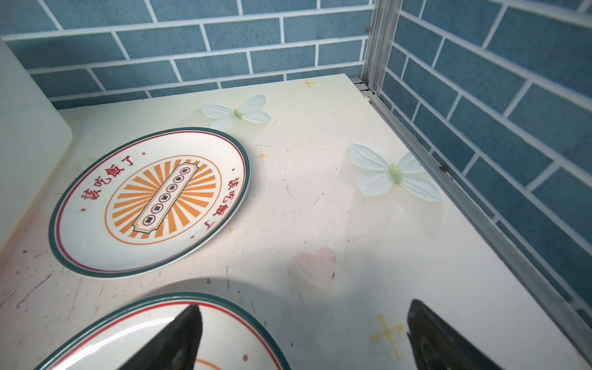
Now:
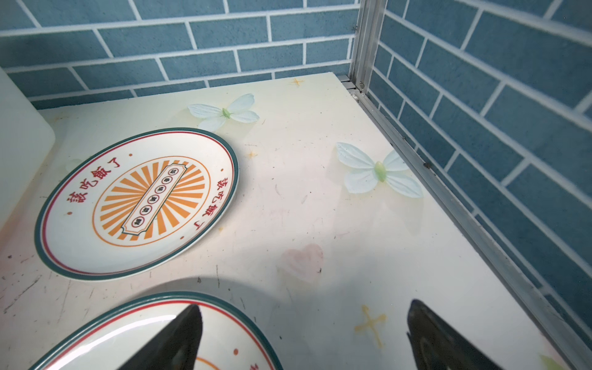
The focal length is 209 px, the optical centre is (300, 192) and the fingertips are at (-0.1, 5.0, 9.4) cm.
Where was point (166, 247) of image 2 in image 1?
[175, 246]
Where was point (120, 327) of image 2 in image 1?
[128, 327]
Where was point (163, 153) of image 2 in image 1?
[175, 152]
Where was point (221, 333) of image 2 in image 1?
[230, 337]
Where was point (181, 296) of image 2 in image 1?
[190, 297]
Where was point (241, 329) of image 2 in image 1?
[251, 334]
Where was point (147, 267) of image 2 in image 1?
[157, 266]
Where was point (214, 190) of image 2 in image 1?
[225, 190]
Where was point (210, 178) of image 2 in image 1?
[221, 177]
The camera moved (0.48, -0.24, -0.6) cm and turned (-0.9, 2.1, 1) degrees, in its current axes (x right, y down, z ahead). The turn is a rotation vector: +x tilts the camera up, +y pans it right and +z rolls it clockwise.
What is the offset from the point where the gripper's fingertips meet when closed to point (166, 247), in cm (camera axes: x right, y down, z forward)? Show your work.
Match in image 1: (175, 246)
Lens distortion: small
Without the rotation = (175, 246) rotated by (0.9, -2.1, -1) degrees = (166, 246)
Disparity in y = 246 - 247 = -1 px, too small to triangulate
Estimated depth: about 18.3 cm
Right of the camera: about -11.8 cm
Down from the camera: about 4.5 cm
Offset = (right, down, depth) - fingertips = (-11.8, 4.5, 18.3) - (-0.1, 5.0, 9.4) = (-11.7, -0.5, 8.9) cm
Is that point where the fingertips would close? no
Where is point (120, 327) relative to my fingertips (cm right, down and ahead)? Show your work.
Match in image 1: (128, 327)
Lens distortion: small
Without the rotation = (128, 327) rotated by (0.9, -2.1, -1) degrees = (119, 330)
Disparity in y = 330 - 327 = 3 px, too small to triangulate
Estimated depth: about 14.2 cm
Right of the camera: about -12.3 cm
Down from the camera: about 8.6 cm
Offset = (right, down, depth) - fingertips = (-12.3, 8.6, 14.2) - (-0.1, 5.0, 9.4) = (-12.2, 3.6, 4.8) cm
Is that point where the fingertips would close? no
